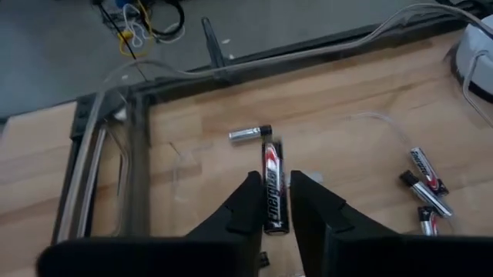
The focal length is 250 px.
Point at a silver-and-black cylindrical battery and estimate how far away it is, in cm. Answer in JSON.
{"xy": [247, 134], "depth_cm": 25.3}
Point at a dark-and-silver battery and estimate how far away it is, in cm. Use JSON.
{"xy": [427, 214], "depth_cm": 19.1}
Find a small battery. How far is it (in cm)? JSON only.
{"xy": [435, 184], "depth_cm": 20.4}
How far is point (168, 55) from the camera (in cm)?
171.1
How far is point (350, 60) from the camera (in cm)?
30.3
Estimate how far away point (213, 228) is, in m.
0.061
